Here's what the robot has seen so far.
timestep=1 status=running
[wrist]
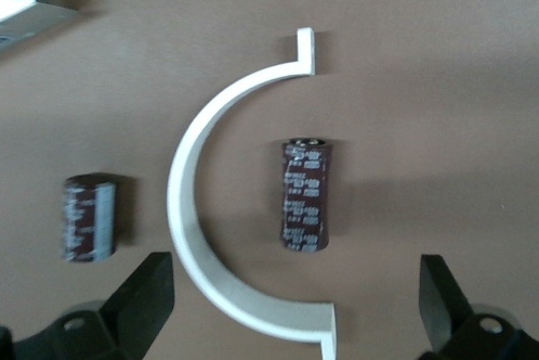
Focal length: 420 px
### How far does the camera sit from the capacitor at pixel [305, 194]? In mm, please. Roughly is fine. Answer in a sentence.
Its depth is about 236 millimetres.

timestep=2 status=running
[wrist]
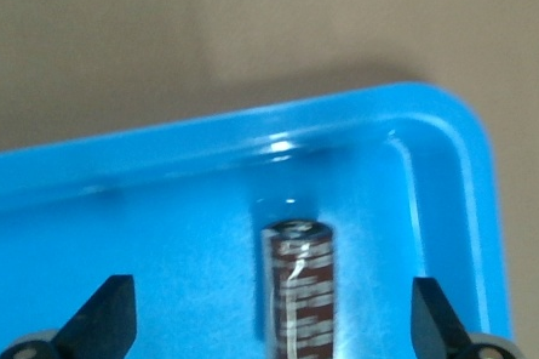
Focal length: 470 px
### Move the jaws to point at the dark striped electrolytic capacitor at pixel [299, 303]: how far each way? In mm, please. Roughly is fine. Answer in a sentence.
9 millimetres to the right and 7 millimetres down should do it.

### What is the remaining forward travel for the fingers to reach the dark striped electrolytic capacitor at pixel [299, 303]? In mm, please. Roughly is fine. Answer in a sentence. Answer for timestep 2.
The dark striped electrolytic capacitor at pixel [299, 303] is 14 millimetres ahead.

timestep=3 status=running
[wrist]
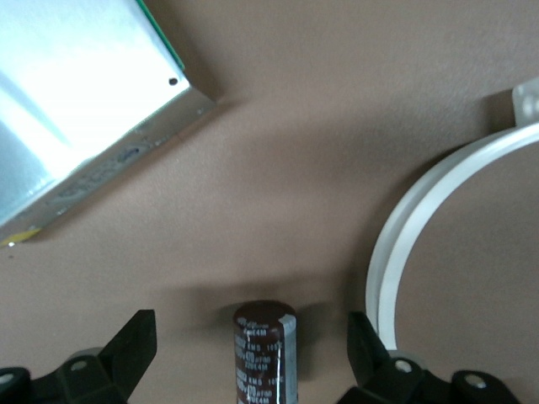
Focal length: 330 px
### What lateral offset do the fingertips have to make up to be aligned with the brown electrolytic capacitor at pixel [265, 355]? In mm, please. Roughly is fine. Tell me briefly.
About 8 millimetres to the right.

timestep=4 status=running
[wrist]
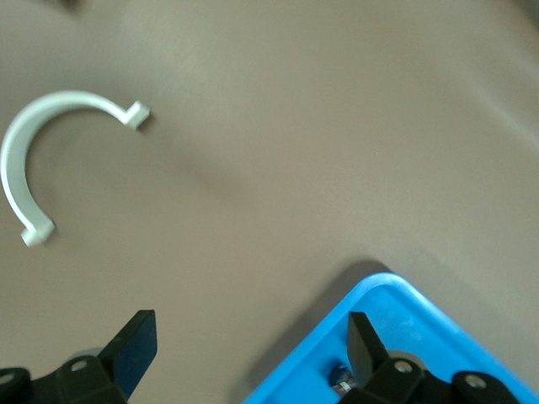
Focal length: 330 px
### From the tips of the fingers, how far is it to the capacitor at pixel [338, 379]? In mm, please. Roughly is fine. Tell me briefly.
About 258 millimetres straight-line.

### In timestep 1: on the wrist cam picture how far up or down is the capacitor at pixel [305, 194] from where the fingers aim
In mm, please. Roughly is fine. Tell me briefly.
13 millimetres up relative to the gripper axis.

